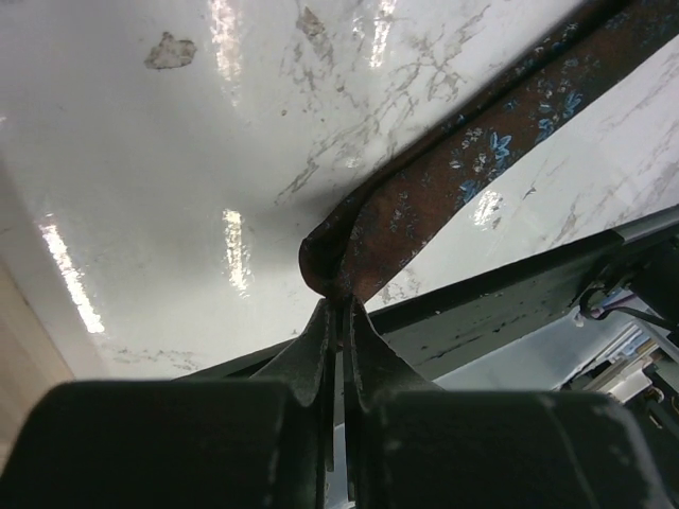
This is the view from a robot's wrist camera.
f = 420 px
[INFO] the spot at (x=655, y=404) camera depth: 125.6 centimeters.
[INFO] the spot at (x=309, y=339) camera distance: 10.3 centimeters.
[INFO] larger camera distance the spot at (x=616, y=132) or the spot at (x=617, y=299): The spot at (x=617, y=299).
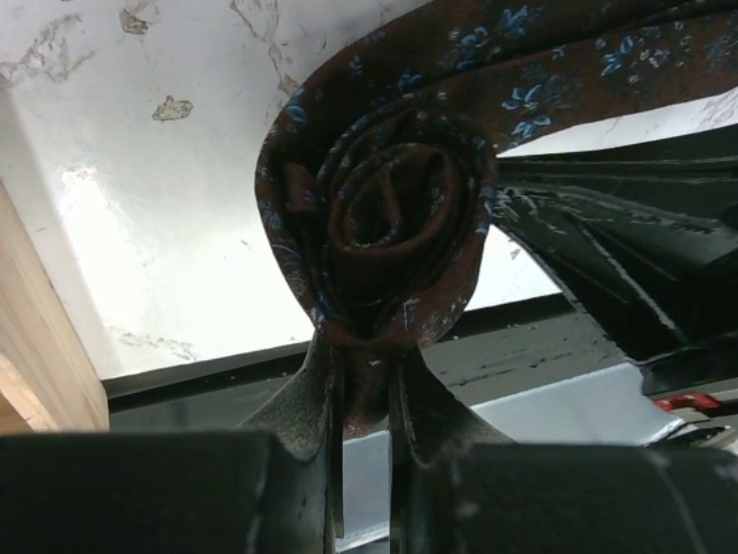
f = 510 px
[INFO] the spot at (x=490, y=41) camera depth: 15.2 centimeters.
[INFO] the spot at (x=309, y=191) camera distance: 12.3 centimeters.
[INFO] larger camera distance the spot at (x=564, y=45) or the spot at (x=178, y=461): The spot at (x=564, y=45).
